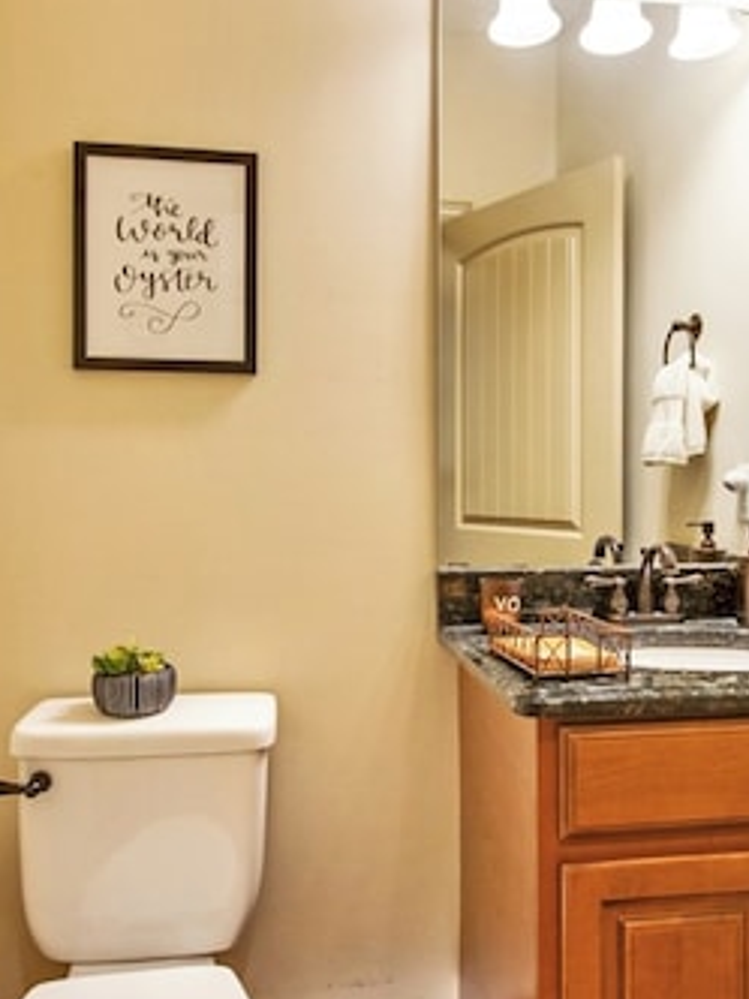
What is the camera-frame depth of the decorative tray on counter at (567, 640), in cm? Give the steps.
Edges: (487, 644), (631, 644)
Actual size parallel to the image plane ≈ 21.2 cm
Size in pixels = 631 - 487 = 144 px
Focal length ≈ 890 px
Distance = focal length * actual size / size in pixels = 890 * 21.2 / 144 = 131.0 cm
